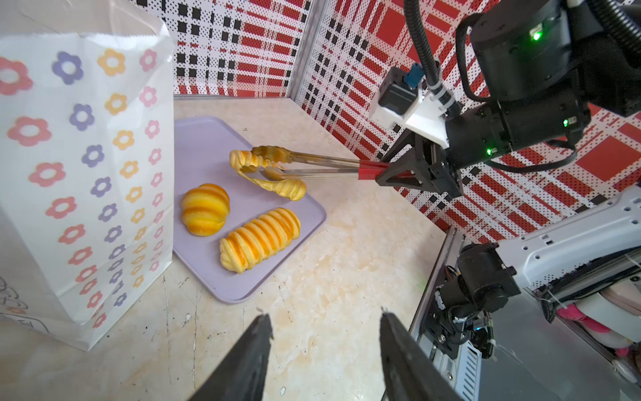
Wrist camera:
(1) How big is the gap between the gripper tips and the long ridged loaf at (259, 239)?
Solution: It's 27.0cm.
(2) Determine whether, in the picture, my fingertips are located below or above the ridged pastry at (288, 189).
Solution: In the picture, the fingertips are below the ridged pastry at (288, 189).
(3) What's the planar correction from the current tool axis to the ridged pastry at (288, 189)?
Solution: The alignment correction needed for the ridged pastry at (288, 189) in gripper coordinates is 5.9cm to the left and 7.6cm down.
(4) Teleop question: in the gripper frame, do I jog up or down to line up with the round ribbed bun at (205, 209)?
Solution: It's down in the gripper's frame.
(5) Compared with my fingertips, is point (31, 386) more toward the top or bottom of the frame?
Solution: Point (31, 386) is closer to the bottom edge than the fingertips.
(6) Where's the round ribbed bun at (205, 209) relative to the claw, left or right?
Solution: Looks like left.
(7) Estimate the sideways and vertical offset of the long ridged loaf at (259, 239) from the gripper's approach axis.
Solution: It's 9.7cm to the left and 11.9cm down in the gripper's frame.
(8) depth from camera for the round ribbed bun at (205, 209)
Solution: Approximately 33.8cm.
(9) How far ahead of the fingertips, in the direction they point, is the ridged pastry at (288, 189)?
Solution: Estimated 29.8cm.
